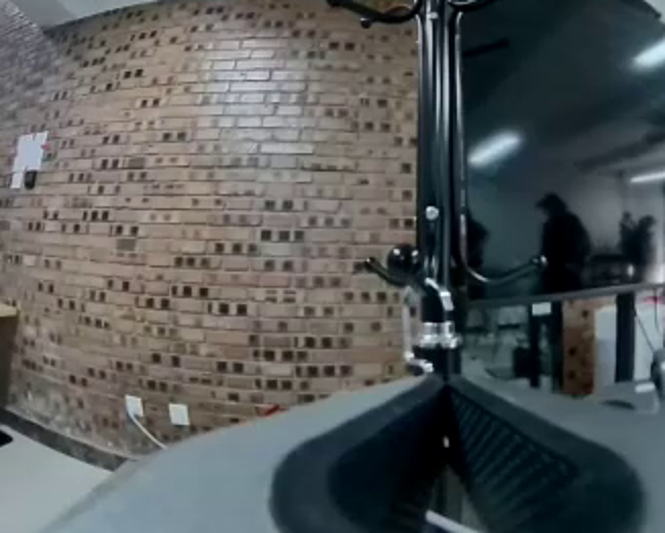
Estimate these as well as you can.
Prompt: Compute the norm of the vector from pixel x=188, y=305 to pixel x=449, y=199. Answer in cm. Use a full sentence.
Response: The direct distance between pixel x=188, y=305 and pixel x=449, y=199 works out to 121 centimetres.

Prompt: What distance separates pixel x=207, y=215 from pixel x=241, y=174, in cm? Use a full sentence.
Response: As the crow flies, pixel x=207, y=215 to pixel x=241, y=174 is 21 centimetres.

Prompt: For this image, determine the depth of pixel x=396, y=303. Answer in cm. Use a full sentence.
Response: Looking through the camera, pixel x=396, y=303 is about 116 centimetres away.

Prompt: What is the depth value of pixel x=207, y=215, in cm? Use a full sentence.
Response: Along the camera's viewing axis, pixel x=207, y=215 is 124 centimetres out.

Prompt: Between pixel x=188, y=305 and pixel x=449, y=199, what's closest to the camera? Use a full sentence.
Response: Of pixel x=188, y=305 and pixel x=449, y=199, the camera is closer to pixel x=449, y=199.

